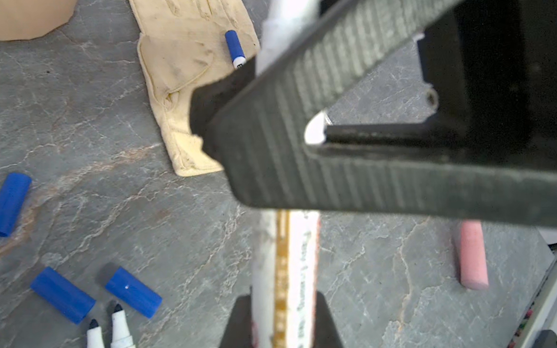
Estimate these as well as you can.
Comparing the surface at (135, 24) with the surface at (279, 24), the object at greater depth is the surface at (135, 24).
Depth-wise, of the surface at (207, 209) and the surface at (496, 281), the nearer is the surface at (207, 209).
Along the camera's viewing axis, the surface at (114, 146) is 9.5 inches out.
The z-distance from the camera to the surface at (165, 251) is 9.2 inches.
The camera sees the surface at (184, 263) at a depth of 9.4 inches.
The 3D distance between the surface at (279, 24) and the surface at (114, 146) comes to 8.9 inches.
Measured point to point, the surface at (184, 263) and the surface at (207, 209) are 1.6 inches apart.
